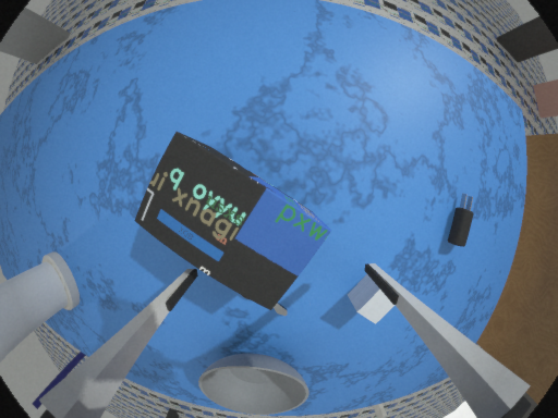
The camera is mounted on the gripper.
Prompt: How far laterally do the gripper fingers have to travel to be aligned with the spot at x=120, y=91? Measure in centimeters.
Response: left by 16.0

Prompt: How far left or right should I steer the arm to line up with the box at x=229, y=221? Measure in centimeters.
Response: left by 2.5

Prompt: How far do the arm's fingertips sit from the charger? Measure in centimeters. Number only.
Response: 18.1

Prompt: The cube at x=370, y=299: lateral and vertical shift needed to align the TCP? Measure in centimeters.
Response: right by 7.0 and down by 3.4

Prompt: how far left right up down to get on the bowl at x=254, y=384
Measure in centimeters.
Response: left by 3.1 and down by 18.1

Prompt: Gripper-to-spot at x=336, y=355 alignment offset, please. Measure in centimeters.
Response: right by 6.2 and down by 13.1

